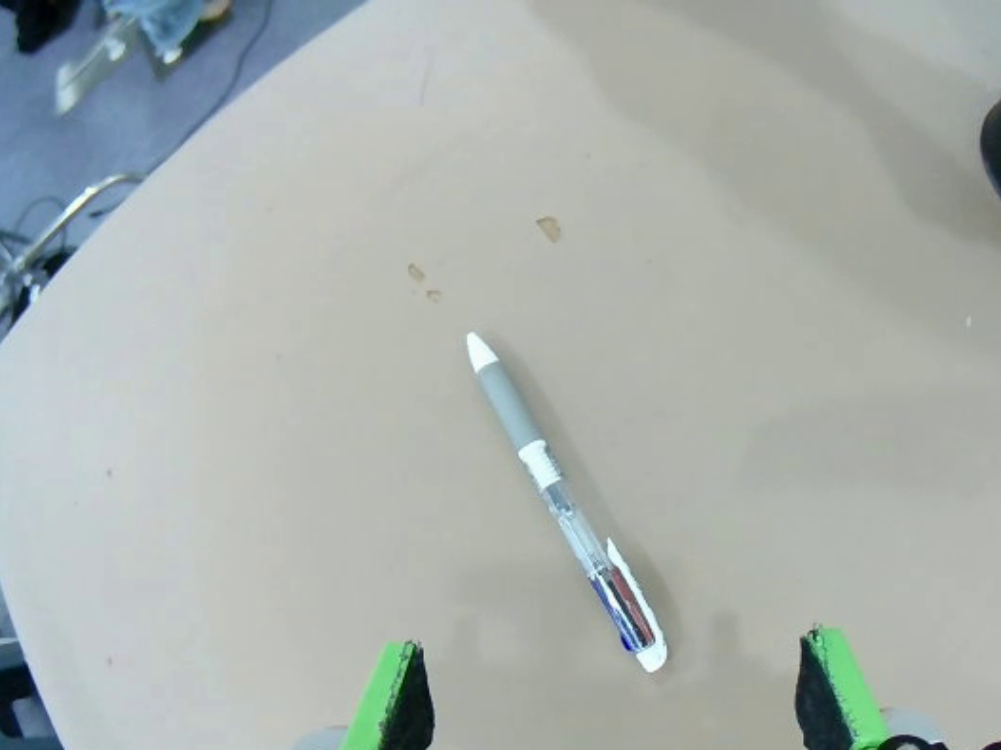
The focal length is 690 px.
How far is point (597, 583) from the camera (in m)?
0.237
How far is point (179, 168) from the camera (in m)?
0.298
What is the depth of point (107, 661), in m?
0.272
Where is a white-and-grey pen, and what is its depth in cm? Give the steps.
Pixel: (563, 519)
Opposite edges: (473, 333), (660, 666)
Span in pixels = √((660 - 473)² + (666 - 333)²) = 382 px
Actual span ≈ 13.9 cm
Distance = focal length × actual span / span in pixels = 690 × 13.9 / 382 = 25.1 cm
